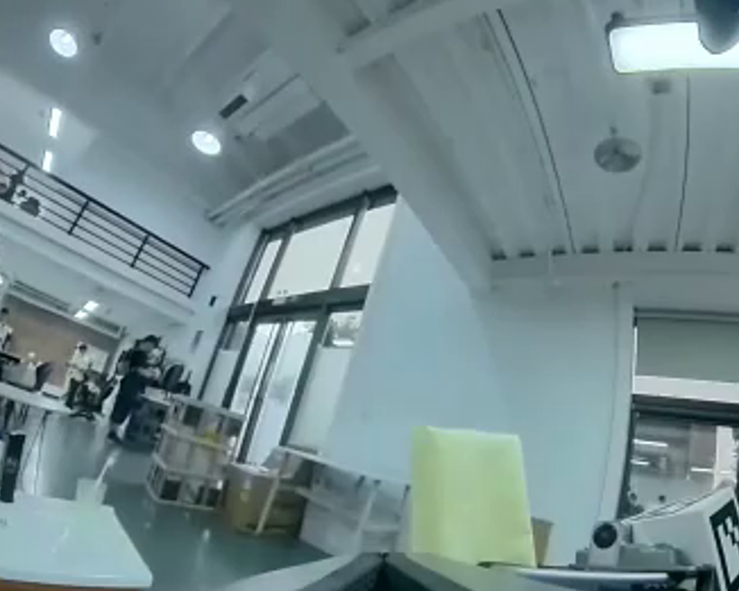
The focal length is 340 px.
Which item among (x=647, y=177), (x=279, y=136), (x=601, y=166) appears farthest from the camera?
(x=279, y=136)

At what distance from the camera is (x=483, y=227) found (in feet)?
8.283

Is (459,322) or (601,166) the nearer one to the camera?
(601,166)

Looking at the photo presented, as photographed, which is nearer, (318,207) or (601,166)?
(601,166)

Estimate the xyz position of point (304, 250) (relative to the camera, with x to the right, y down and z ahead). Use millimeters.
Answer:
(-993, -718, 5398)

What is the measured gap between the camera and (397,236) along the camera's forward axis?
3791 mm

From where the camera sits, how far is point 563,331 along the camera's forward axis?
7.522 ft

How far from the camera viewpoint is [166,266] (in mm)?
5857

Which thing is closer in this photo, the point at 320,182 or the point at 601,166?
the point at 601,166

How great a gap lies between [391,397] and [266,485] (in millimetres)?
1251

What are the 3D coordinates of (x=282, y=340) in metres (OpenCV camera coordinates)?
(-1.180, 0.584, 4.541)

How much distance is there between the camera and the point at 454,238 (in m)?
2.379

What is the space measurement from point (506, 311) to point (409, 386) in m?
0.991

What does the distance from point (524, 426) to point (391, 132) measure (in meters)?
1.971

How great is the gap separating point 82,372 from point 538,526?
20.680 feet

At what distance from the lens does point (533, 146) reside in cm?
180.4

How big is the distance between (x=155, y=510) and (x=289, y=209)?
5041 millimetres

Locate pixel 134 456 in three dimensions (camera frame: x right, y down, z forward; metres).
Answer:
(-2.768, 1.718, 3.217)

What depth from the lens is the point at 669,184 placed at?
5.277 feet

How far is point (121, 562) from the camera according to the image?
47.6cm

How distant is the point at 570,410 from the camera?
1976mm

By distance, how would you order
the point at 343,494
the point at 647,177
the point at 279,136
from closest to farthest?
the point at 647,177, the point at 343,494, the point at 279,136

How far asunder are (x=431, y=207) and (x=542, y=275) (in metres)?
1.062
